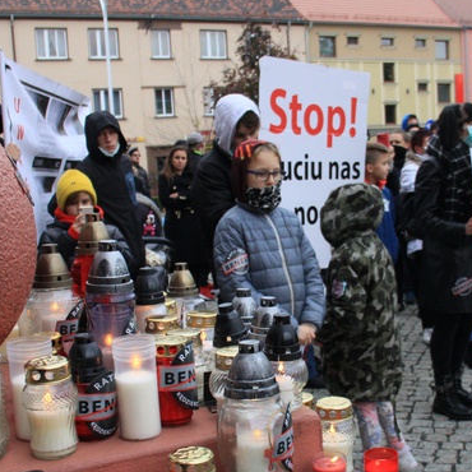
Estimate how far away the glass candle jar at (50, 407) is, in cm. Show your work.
Endpoints: (47, 355), (54, 459)
Actual size ≈ 26.4 cm
Size in pixels = √((54 − 47)² + (459 − 355)²) = 104 px
Focal length ≈ 750 px
Distance from the camera = focal length × actual size ÷ size in pixels = 750 × 26.4 ÷ 104 = 190.4 cm
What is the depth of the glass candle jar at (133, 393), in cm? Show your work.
Endpoints: (132, 334), (140, 441)
Actual size ≈ 29.3 cm
Size in pixels = √((140 − 132)² + (441 − 334)²) = 107 px
Distance from the camera = focal length × actual size ÷ size in pixels = 750 × 29.3 ÷ 107 = 205.4 cm
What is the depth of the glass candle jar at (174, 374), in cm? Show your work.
Endpoints: (173, 334), (181, 425)
Actual size ≈ 26.2 cm
Size in pixels = √((181 − 173)² + (425 − 334)²) = 91 px
Distance from the camera = focal length × actual size ÷ size in pixels = 750 × 26.2 ÷ 91 = 215.9 cm
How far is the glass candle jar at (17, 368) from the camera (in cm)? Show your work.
Endpoints: (17, 336), (29, 440)
Actual size ≈ 29.6 cm
Size in pixels = √((29 − 17)² + (440 − 336)²) = 105 px
Distance from the camera = focal length × actual size ÷ size in pixels = 750 × 29.6 ÷ 105 = 211.4 cm
